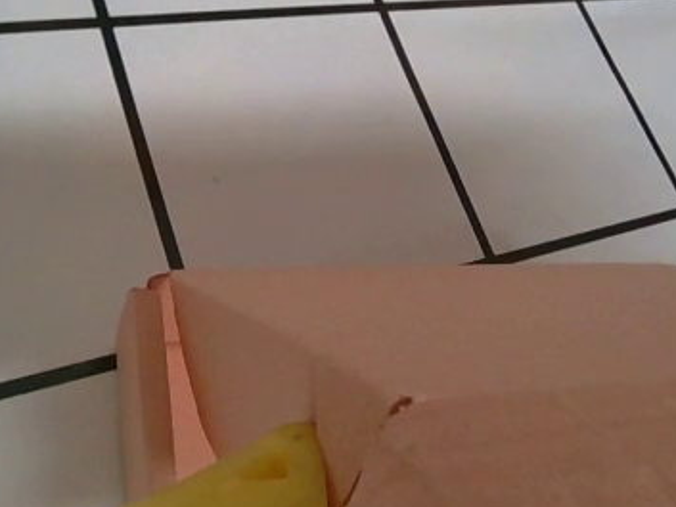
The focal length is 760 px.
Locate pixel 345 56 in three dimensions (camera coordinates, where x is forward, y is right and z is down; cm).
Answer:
(25.3, 0.3, -6.7)

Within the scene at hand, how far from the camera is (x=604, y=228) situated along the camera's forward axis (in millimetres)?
271

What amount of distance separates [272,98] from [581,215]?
11.7 centimetres

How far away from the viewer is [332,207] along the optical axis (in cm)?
22.9

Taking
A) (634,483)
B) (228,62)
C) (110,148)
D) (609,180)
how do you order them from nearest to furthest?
(634,483)
(110,148)
(228,62)
(609,180)

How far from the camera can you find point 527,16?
0.298 meters

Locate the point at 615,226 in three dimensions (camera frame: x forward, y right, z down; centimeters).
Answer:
(27.4, 9.9, -1.0)

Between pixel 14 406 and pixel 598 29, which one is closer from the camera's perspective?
pixel 14 406

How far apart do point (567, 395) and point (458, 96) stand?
0.201m

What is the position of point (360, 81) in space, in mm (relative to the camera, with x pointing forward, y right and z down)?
(252, 8, -58)

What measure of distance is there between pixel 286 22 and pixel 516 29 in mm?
98

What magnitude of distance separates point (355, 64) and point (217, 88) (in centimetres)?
5.2

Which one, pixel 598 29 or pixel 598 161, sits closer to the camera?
pixel 598 161

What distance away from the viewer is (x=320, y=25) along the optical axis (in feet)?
0.833

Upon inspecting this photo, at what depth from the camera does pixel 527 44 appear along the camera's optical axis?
292 mm

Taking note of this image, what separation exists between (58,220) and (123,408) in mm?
51

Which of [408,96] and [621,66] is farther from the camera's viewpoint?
[621,66]

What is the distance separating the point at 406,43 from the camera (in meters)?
0.266

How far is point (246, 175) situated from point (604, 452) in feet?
0.533

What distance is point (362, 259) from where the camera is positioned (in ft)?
0.741

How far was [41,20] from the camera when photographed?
212mm

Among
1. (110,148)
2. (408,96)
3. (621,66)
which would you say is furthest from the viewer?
(621,66)

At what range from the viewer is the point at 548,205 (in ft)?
0.868
